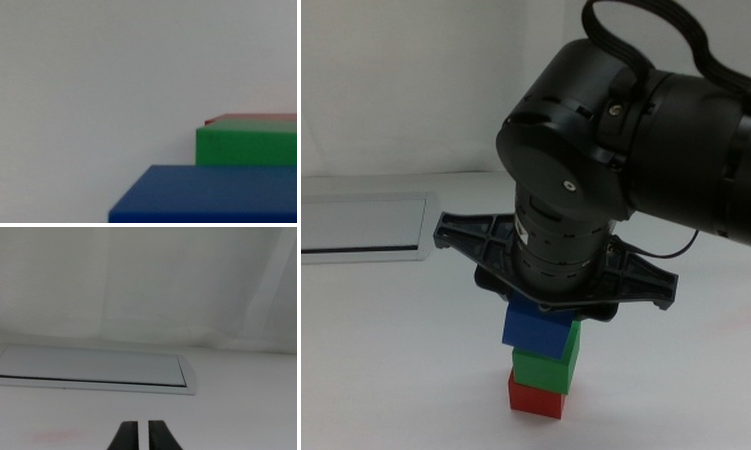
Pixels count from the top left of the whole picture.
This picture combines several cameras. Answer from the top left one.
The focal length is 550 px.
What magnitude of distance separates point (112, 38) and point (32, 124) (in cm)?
5.8

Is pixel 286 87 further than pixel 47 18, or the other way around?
pixel 47 18

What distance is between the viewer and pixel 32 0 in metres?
0.282

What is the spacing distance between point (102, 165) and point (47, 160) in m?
0.027

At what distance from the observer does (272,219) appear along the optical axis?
0.104m

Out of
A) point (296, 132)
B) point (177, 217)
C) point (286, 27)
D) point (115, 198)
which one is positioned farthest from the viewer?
point (115, 198)

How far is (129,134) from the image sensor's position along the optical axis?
0.271m

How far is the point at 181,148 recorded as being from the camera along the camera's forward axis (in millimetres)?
266

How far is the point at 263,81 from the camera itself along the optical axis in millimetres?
255

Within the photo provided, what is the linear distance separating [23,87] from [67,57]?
26 mm

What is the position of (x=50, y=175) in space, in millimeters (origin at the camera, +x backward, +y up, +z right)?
(-281, -32, -48)

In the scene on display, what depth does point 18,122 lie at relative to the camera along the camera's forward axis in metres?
0.283

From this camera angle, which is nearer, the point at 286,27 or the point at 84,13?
the point at 286,27

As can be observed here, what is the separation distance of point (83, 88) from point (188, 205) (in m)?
0.171

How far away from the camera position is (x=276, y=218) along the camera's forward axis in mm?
104

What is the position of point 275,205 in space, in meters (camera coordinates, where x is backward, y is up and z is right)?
(-0.110, -0.019, 0.026)

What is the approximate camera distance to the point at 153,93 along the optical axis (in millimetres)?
268
